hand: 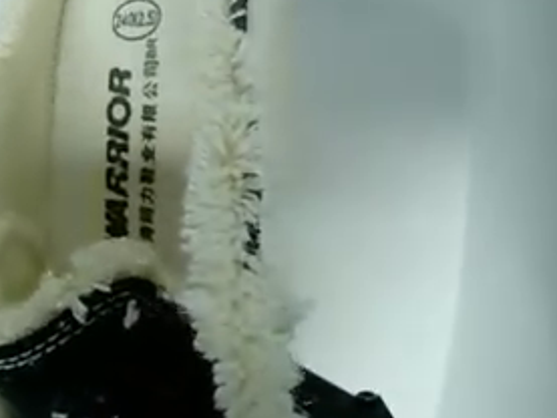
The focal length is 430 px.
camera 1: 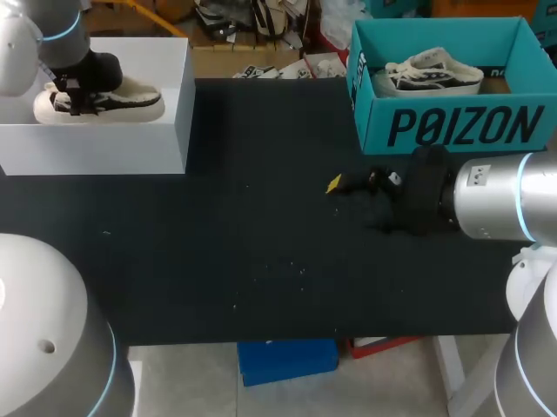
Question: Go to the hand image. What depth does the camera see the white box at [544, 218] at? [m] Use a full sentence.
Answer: The distance between the camera and the white box at [544, 218] comes out to 0.182 metres.

